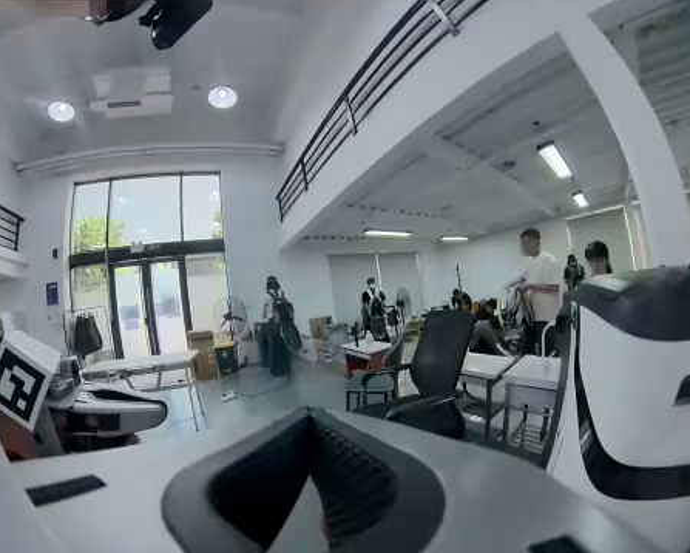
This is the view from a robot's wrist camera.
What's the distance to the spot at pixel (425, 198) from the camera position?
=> 413.7 centimetres.
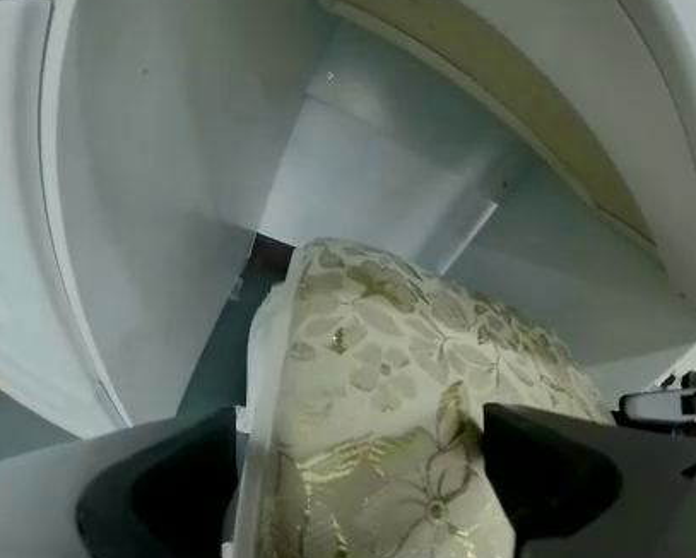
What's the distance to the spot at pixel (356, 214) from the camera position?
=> 71.6 centimetres.
